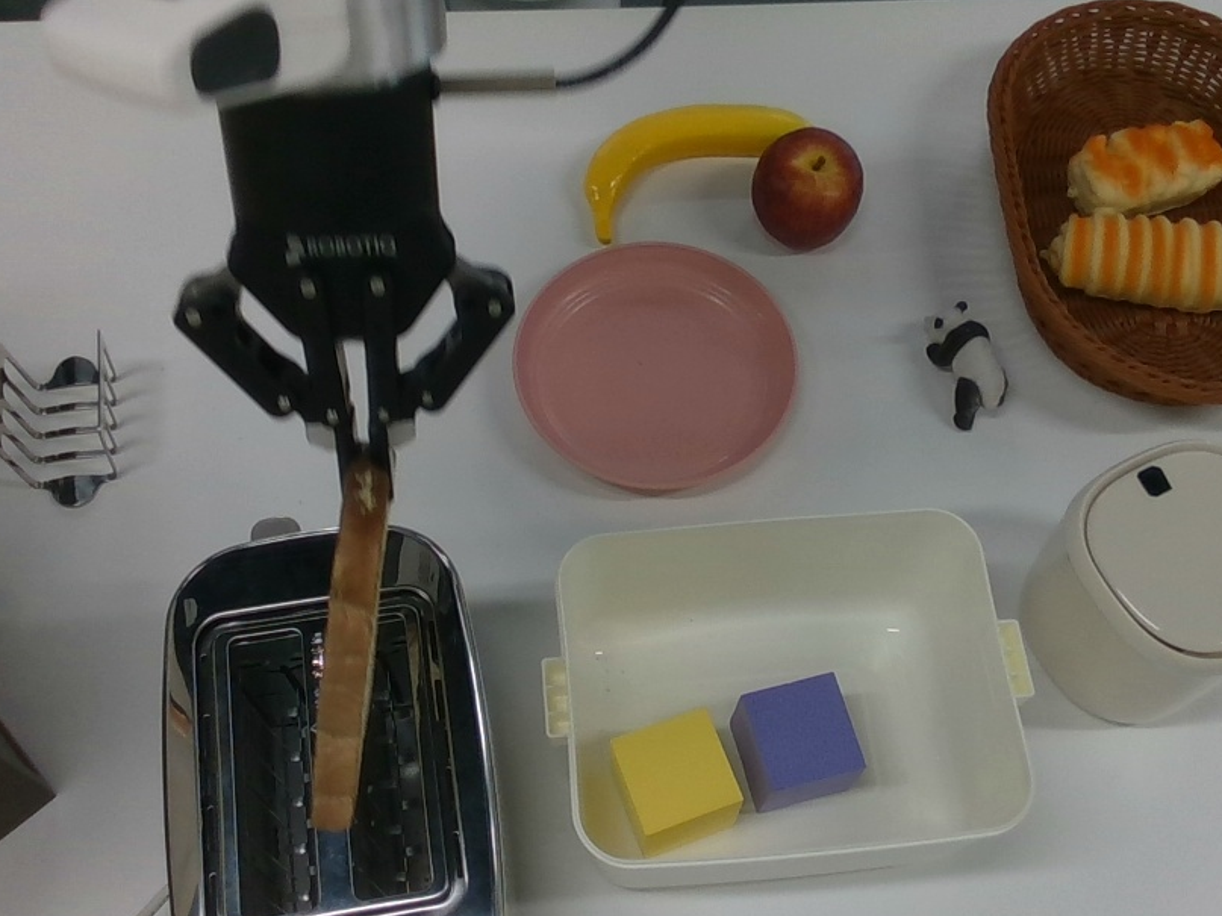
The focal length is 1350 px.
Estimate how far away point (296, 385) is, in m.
0.535
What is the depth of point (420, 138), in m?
0.472
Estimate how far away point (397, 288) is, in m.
0.510
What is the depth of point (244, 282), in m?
0.502
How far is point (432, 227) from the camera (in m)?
0.501
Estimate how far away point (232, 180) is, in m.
0.477
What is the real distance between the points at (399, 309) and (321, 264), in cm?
3.3
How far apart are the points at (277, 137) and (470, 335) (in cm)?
10.8
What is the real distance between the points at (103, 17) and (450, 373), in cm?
18.1
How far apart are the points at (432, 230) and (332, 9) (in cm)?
9.9
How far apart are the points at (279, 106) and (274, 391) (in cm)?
12.0
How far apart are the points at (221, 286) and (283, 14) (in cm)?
12.8
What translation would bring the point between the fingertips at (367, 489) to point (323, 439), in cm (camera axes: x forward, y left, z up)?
-2.3, 1.3, 2.0
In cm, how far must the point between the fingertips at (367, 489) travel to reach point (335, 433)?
3.7
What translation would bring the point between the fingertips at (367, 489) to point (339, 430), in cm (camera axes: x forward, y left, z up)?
-3.0, 0.5, 2.3
